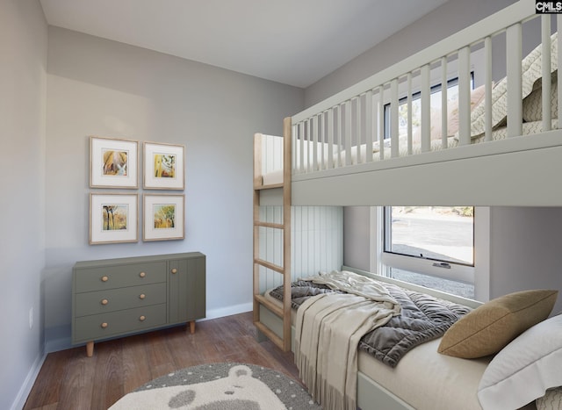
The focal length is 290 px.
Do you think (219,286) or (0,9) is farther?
(219,286)

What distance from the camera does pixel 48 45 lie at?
2410 mm

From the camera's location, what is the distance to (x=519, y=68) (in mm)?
865

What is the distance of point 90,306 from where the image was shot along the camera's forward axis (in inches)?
89.4

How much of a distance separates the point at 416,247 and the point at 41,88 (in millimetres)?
3255

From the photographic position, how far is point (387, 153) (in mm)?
1447

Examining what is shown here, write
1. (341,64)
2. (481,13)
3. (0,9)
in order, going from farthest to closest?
(341,64)
(481,13)
(0,9)

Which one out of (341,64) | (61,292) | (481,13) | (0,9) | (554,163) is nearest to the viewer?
(554,163)

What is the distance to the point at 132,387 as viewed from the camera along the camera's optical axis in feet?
6.18

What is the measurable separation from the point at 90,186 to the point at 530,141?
9.54 feet

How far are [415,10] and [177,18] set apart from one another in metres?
1.87

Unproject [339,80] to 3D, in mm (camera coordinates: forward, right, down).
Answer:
(3215, 637, -1360)

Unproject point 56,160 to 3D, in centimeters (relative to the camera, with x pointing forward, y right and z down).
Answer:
(244, -186, -37)

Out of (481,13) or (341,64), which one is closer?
(481,13)

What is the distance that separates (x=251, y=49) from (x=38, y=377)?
123 inches

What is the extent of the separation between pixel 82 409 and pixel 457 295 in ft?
8.24

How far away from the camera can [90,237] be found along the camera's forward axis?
253 cm

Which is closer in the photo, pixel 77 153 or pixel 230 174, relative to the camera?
pixel 77 153

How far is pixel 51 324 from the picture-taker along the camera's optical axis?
2.41 meters

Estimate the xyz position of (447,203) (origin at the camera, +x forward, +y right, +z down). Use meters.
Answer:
(1.04, 0.59, -0.01)

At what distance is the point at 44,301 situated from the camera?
7.82 feet

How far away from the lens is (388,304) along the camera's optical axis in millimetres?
1855

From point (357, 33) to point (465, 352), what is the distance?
98.6 inches
